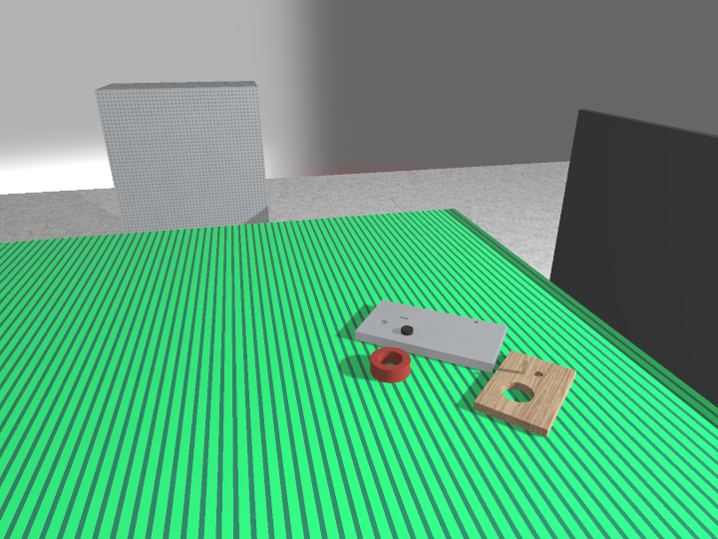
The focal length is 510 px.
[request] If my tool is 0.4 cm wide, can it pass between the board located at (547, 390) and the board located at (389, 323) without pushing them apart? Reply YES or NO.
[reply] YES
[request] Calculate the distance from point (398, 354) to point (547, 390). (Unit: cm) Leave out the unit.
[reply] 18.2
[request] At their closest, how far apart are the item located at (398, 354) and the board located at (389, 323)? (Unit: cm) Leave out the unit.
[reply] 2.3
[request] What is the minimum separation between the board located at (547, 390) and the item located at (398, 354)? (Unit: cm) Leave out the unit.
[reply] 9.1
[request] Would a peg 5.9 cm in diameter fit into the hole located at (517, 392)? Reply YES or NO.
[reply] NO
